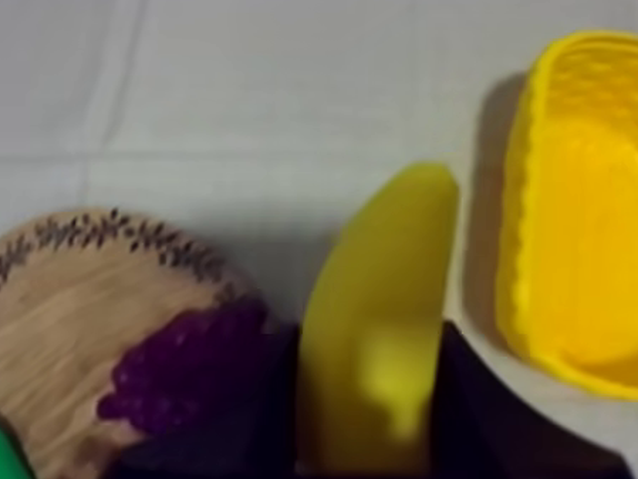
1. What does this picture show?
It shows a gripper at a banana, with purple grapes on a round wooden board to one side and a yellow basket to the other.
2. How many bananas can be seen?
One banana.
3. Tell me the distance from the viewpoint to the surface at (x=297, y=239).
roughly 37.2 centimetres
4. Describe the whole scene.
A yellow banana is between the dark fingers of a gripper, above a surface covered with a pale cloth. To the left is a round wooden board with a dark leafy pattern along its rim and a bunch of purple grapes on it. A bright yellow basket sits on the right, and a bit of something green shows at the lower left edge.
5. Estimate depth: the surface at (x=601, y=26).
roughly 41.1 centimetres
6. What is the depth value of the basket at (x=631, y=212)?
roughly 37.6 centimetres
7. Relative to the camera, is the grapes at (x=185, y=370) farther off than the wooden board at (x=34, y=304)? Return a boolean.
false
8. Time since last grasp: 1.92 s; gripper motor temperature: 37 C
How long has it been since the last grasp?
1.92 s
